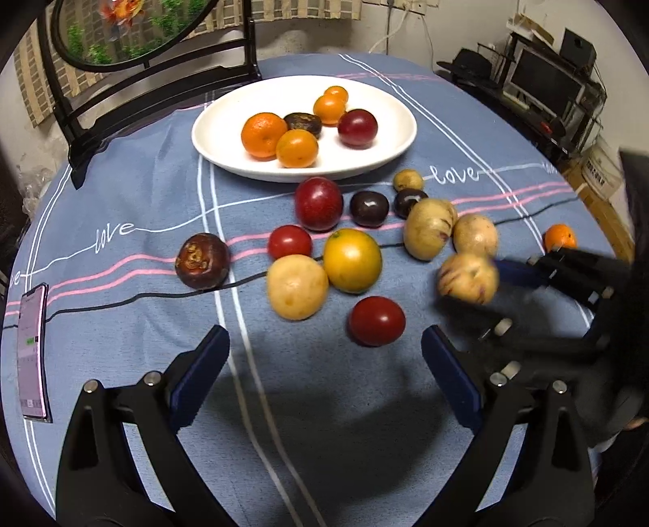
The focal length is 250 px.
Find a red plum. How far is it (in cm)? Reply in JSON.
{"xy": [319, 204], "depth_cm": 17.1}
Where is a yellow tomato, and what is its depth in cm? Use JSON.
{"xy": [352, 260], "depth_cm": 14.5}
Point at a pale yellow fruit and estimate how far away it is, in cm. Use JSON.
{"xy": [297, 286], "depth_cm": 13.8}
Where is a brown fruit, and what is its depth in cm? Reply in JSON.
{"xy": [202, 260], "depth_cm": 15.5}
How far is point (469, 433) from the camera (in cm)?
11.2
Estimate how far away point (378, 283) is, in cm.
17.3
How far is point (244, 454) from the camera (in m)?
0.107
